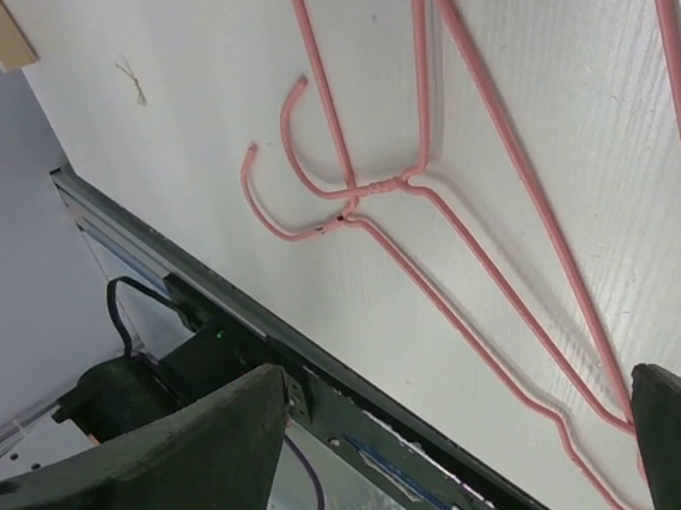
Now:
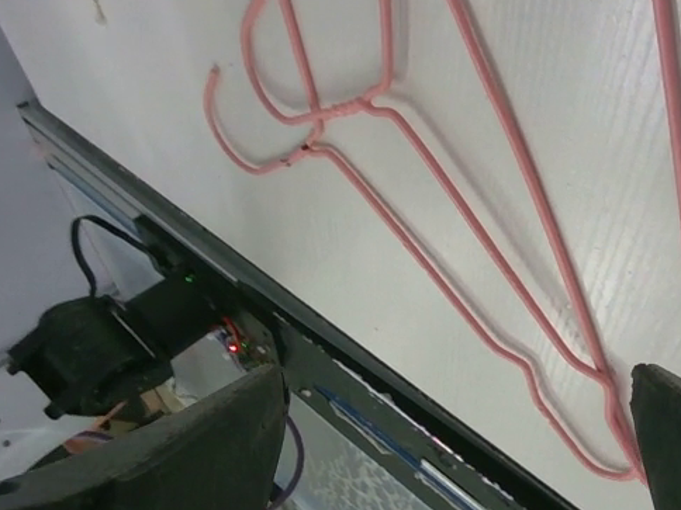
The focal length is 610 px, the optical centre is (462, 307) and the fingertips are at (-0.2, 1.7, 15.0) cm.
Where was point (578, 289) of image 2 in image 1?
[608, 348]
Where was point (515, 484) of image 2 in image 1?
out of view
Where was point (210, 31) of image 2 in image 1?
[249, 114]
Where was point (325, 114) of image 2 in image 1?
[362, 191]
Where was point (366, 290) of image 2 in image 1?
[398, 347]
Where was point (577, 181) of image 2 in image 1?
[605, 253]
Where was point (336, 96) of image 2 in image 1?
[373, 174]
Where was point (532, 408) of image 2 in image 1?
[565, 458]
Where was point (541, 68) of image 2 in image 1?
[570, 154]
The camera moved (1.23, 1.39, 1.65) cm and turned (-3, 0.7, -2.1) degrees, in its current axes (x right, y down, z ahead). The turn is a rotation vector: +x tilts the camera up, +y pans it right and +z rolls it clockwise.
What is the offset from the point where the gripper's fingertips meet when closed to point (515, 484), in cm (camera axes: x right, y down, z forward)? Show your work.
In image 1: out of view, so can't triangulate
Depth ≈ 39.6 cm
Right of the camera = (x − centre x) × depth ÷ focal length = (515 − 462) × 39.6 ÷ 610 = 3.4 cm
Down from the camera = (y − centre y) × depth ÷ focal length = (484 − 307) × 39.6 ÷ 610 = 11.5 cm
Offset = (right, down, depth) − fingertips = (3.4, 11.5, 39.6) − (-0.2, 1.7, 15.0) = (3.6, 9.8, 24.6) cm
Would closing now pinch that exact spot? no
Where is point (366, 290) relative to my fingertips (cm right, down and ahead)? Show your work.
In image 1: (398, 347)
Lens distortion: small
With the camera's turn undone = (398, 347) rotated by (3, -0.7, 2.1) degrees = (390, 313)
Shift in x = 390 − 366 = 24 px
Pixels from centre = 390 − 462 = -72 px
Depth = (focal length × move right − pixels from centre × move ahead) ÷ shift = (610 × 1.23 − (-72) × 1.65) ÷ 24 = (750.3 − (-118.8)) ÷ 24 = 869.1 ÷ 24 = 36.2 cm
Right of the camera = (x − centre x) × depth ÷ focal length = (366 − 462) × 36.2 ÷ 610 = -5.7 cm
Down from the camera = (y − centre y) × depth ÷ focal length = (290 − 307) × 36.2 ÷ 610 = -1.0 cm
Offset = (right, down, depth) − fingertips = (-5.7, -1.0, 36.2) − (-0.2, 1.7, 15.0) = (-5.5, -2.7, 21.2) cm
Would closing now pinch that exact spot? no
